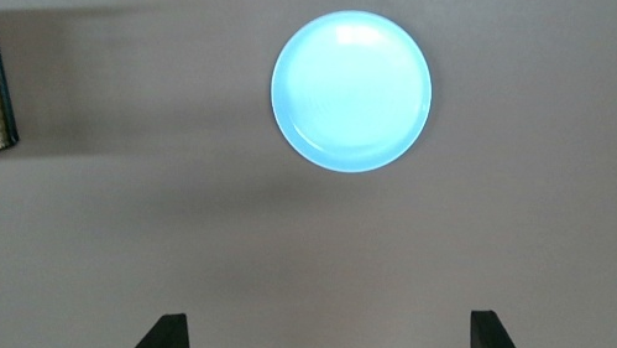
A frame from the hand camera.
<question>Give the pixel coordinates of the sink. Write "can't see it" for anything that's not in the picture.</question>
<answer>can't see it</answer>
